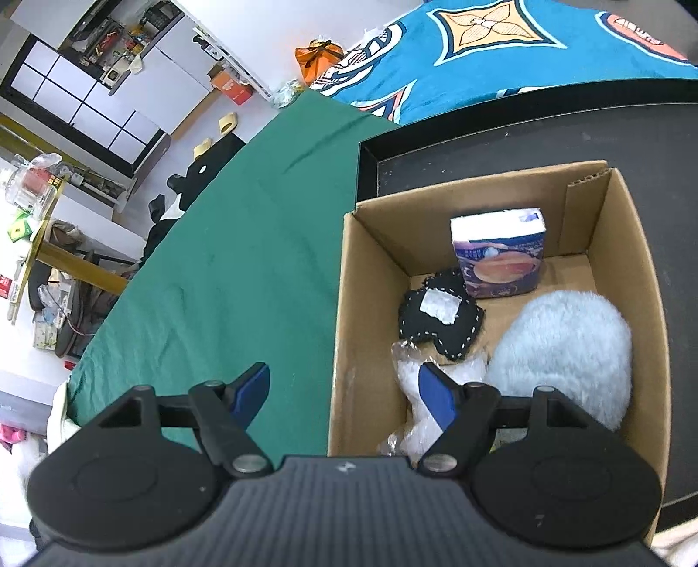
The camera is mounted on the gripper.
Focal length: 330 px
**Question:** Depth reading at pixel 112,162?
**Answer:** 2.363 m

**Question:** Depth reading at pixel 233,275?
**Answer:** 0.402 m

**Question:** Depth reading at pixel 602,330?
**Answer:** 0.107 m

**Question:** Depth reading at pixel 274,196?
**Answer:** 0.412 m

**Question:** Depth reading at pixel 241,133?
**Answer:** 1.552 m

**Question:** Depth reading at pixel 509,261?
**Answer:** 0.163 m

